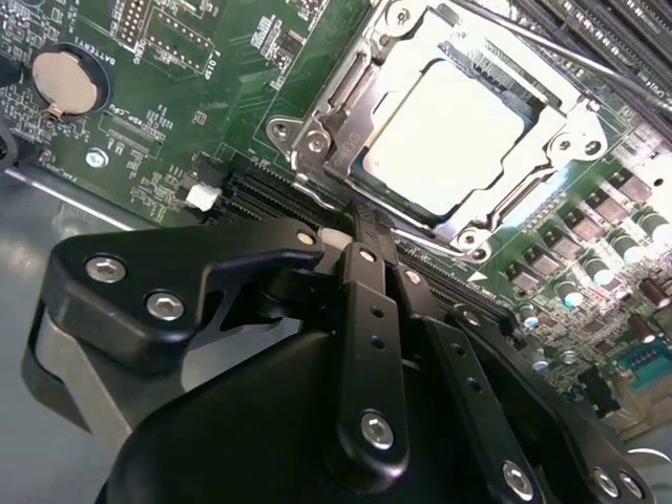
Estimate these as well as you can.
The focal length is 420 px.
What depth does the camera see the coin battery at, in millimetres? 131
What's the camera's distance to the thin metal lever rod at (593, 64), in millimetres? 128
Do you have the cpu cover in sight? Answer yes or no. yes
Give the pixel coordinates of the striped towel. not in view
